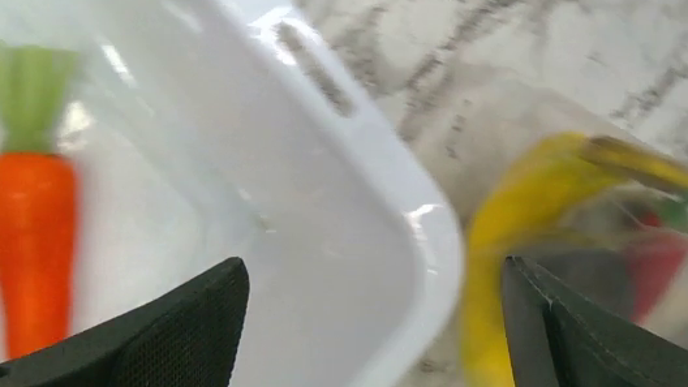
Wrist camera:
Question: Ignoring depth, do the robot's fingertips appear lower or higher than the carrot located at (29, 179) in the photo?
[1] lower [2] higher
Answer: [1]

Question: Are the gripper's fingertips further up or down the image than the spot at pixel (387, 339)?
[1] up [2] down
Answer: [1]

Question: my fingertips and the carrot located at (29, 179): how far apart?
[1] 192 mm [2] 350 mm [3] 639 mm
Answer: [1]

